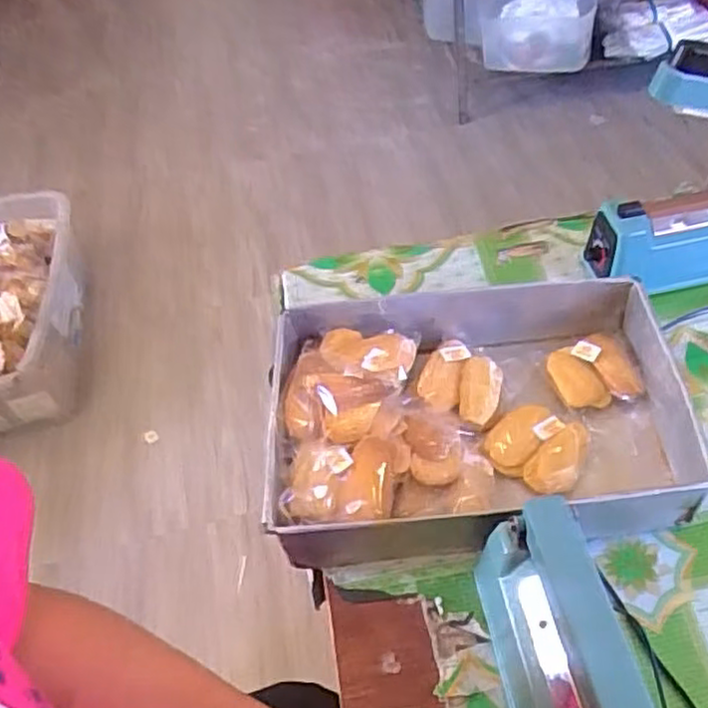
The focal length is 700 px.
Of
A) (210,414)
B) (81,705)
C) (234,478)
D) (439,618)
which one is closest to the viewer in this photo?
(81,705)

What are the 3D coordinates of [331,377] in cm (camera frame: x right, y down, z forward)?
(-1.4, 2.5, 61.7)

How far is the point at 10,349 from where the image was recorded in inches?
59.36

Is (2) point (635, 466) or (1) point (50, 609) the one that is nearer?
(1) point (50, 609)

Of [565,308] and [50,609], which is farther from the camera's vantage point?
[565,308]

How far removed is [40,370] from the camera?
1.526m

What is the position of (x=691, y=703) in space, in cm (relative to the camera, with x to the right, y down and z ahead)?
(24.1, 25.2, 44.2)

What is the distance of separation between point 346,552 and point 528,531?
0.156 m

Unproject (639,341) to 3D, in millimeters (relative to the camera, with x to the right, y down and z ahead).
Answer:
(270, -10, 623)

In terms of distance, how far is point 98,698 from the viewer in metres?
0.385

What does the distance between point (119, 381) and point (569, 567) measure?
1.433 metres

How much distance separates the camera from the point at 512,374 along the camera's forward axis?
2.203 feet

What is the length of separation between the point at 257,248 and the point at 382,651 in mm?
1835

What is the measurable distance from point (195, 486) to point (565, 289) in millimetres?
986

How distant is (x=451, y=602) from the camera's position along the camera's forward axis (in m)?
0.525

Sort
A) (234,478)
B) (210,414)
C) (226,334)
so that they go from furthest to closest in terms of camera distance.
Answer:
(226,334) → (210,414) → (234,478)

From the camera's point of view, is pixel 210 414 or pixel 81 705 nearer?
pixel 81 705

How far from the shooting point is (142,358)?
1754 millimetres

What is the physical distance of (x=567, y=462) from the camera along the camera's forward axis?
57.8cm

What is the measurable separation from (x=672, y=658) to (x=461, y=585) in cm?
16.9

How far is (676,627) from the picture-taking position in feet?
1.574

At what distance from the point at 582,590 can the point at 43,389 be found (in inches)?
53.23

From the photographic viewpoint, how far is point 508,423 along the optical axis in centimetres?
61.9
